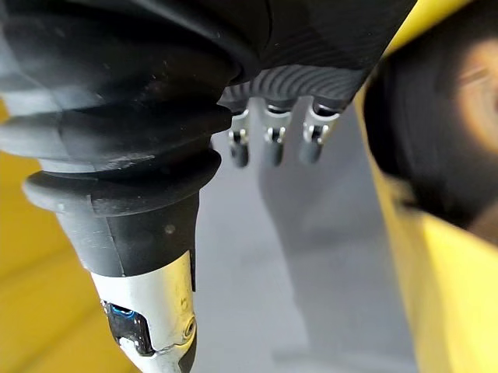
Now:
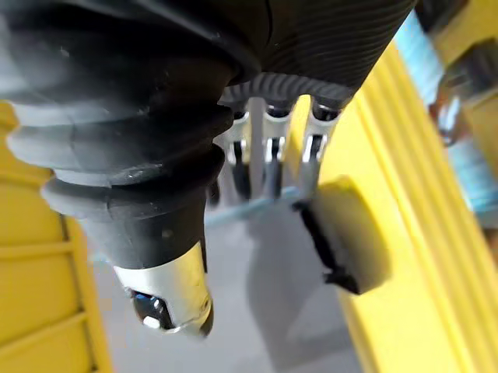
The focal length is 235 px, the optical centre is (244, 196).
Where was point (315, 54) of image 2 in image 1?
on the gripper
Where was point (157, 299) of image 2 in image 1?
on the gripper
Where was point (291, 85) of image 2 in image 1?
on the gripper
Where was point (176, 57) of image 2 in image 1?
on the gripper
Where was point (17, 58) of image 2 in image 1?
on the gripper
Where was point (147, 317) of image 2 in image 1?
on the gripper
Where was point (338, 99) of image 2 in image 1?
on the gripper
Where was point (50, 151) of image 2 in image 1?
on the gripper
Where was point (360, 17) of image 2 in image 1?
on the gripper
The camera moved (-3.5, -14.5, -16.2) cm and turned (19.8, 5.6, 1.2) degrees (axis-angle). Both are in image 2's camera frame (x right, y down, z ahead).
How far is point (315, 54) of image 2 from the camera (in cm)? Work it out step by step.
In image 1: it moves with the camera, so can't triangulate
Depth by eye ≈ 7.5 cm
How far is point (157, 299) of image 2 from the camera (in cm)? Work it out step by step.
In image 1: it moves with the camera, so can't triangulate
Depth by eye ≈ 9.1 cm
